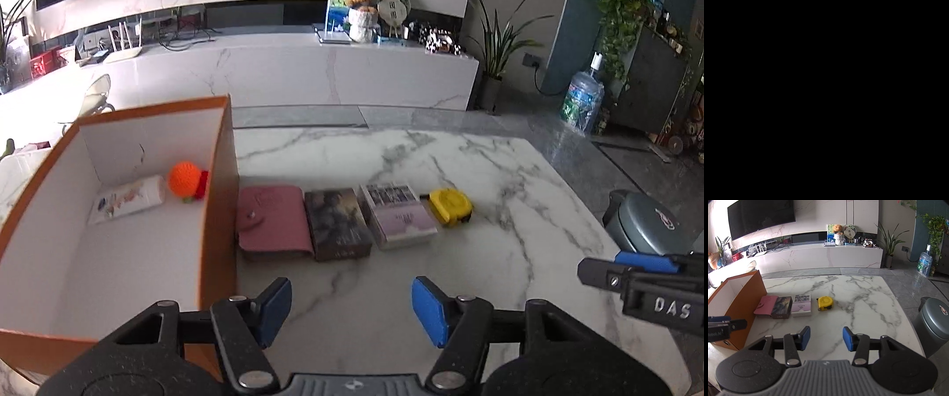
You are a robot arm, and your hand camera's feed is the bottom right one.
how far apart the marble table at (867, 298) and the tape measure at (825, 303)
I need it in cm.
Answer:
approx 16.5 centimeters
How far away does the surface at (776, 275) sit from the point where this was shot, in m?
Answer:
It's 1.490 meters away.
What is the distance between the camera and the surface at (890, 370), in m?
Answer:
Somewhere near 0.045 meters.
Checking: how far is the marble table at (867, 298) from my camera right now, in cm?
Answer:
Its depth is about 42.2 centimeters.
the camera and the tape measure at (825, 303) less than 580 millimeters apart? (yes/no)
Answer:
Yes.
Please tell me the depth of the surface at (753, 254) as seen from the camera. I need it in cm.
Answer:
146.3 centimeters from the camera.
